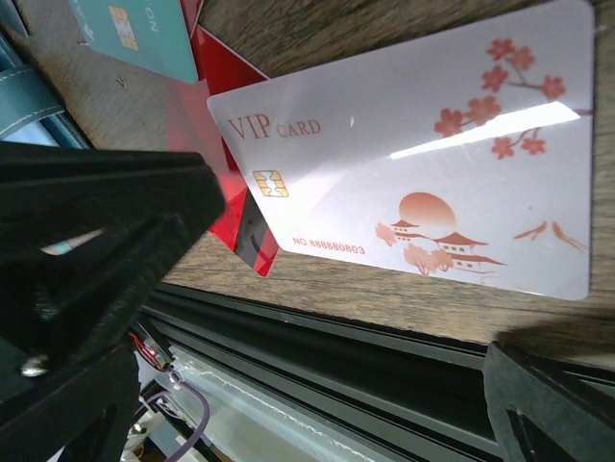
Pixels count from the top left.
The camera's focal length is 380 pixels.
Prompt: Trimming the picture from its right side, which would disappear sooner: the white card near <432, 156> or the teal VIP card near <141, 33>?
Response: the white card

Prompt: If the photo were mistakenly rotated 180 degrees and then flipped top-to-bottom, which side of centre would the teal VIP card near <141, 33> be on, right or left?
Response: right

